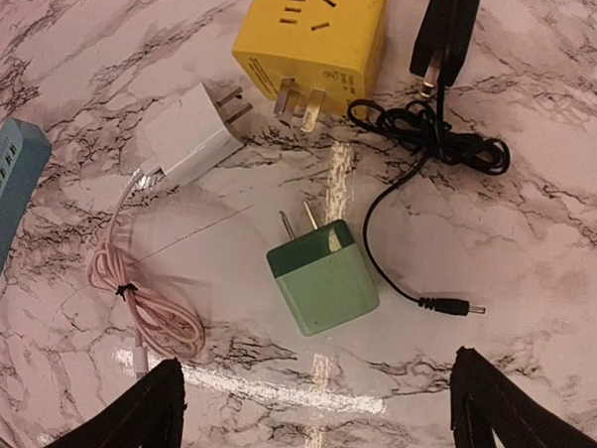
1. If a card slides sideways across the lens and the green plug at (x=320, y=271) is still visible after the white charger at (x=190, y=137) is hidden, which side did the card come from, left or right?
left
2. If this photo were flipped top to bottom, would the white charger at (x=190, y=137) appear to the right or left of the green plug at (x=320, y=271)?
left
